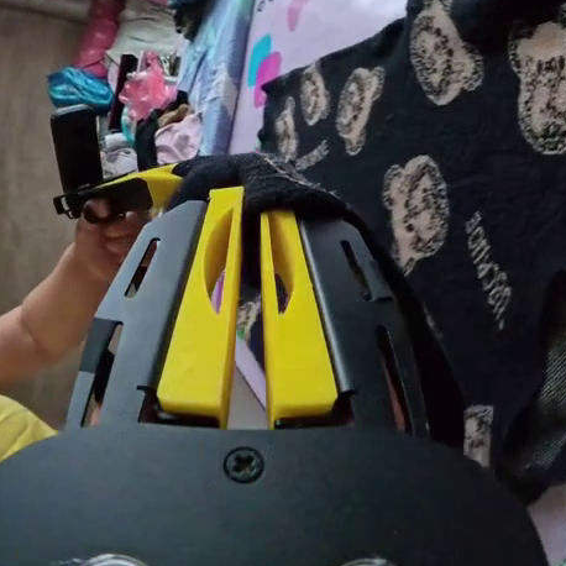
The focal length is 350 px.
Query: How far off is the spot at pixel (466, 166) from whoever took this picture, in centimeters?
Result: 32 cm
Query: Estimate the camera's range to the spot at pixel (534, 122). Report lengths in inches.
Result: 10 in
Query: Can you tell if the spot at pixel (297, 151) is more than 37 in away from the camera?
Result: no
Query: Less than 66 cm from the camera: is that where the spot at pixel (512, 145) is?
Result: yes
